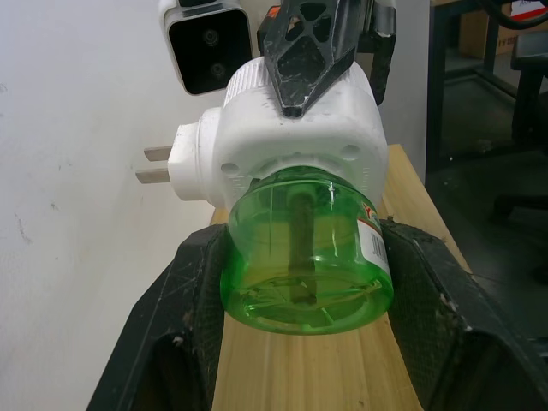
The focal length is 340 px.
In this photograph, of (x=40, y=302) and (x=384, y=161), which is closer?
(x=384, y=161)

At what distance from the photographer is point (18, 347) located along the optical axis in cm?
19.9

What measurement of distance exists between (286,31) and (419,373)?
0.10 meters

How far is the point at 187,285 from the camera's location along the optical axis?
0.217 ft

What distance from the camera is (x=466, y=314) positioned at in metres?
0.06

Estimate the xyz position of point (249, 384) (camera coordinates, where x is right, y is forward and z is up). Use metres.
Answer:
(-0.020, 0.289, -0.153)

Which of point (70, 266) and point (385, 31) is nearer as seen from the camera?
point (385, 31)

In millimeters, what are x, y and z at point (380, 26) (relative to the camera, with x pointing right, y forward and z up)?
(45, 139, 74)

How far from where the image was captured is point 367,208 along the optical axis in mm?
86

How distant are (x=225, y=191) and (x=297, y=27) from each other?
5.4cm

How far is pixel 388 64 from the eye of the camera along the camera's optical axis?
150mm

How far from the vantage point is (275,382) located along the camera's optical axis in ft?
0.93

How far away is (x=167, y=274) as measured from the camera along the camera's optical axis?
0.231 ft

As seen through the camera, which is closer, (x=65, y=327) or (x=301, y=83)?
(x=301, y=83)

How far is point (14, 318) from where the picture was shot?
20.0cm

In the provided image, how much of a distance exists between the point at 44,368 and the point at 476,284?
25.0 centimetres

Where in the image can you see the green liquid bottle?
[308,258]

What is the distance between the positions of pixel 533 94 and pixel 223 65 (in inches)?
40.08
